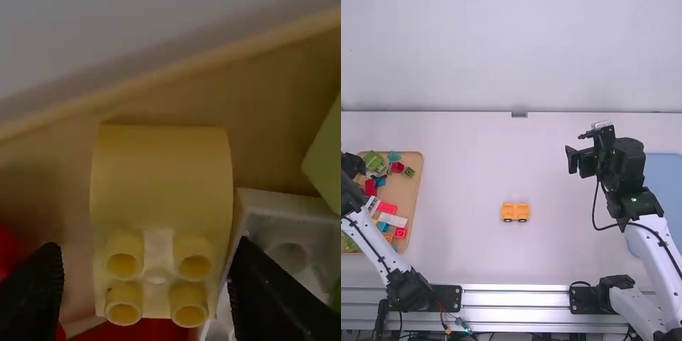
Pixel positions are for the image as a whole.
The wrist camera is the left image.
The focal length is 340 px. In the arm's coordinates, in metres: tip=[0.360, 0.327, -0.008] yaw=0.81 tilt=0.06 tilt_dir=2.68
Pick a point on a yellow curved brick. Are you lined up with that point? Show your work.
Yellow curved brick: at (160, 176)
Where the gripper would land: (144, 258)
Offset right in the image ≈ 0.004 m
Offset up in the image ≈ 0.030 m
Image right, in the arm's axes = (cos(yaw), sin(yaw)) = (cos(0.81), sin(0.81)) = (0.689, 0.724)
Image up, in the arm's axes = (-sin(yaw), cos(yaw)) = (-0.724, 0.689)
Move = offset right × image right + offset up × image up = 0.004 × (0.689, 0.724) + 0.030 × (-0.724, 0.689) = (-0.019, 0.024) m
Target = tip + move = (0.360, 0.327) + (-0.019, 0.024) = (0.341, 0.351) m
Length of the move = √((-0.019)² + 0.024²) = 0.031 m
Lined up (within 0.02 m)? 0.031 ≥ 0.02, so no
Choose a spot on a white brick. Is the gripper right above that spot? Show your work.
White brick: at (291, 240)
Where the gripper would land: (144, 258)
Offset right in the image ≈ 0.039 m
Offset up in the image ≈ 0.007 m
Image right, in the arm's axes = (cos(yaw), sin(yaw)) = (cos(0.81), sin(0.81)) = (0.689, 0.724)
Image up, in the arm's axes = (-sin(yaw), cos(yaw)) = (-0.724, 0.689)
Move = offset right × image right + offset up × image up = 0.039 × (0.689, 0.724) + 0.007 × (-0.724, 0.689) = (0.022, 0.033) m
Target = tip + move = (0.360, 0.327) + (0.022, 0.033) = (0.382, 0.360) m
Length of the move = √(0.022² + 0.033²) = 0.040 m
Lined up (within 0.02 m)? 0.040 ≥ 0.02, so no
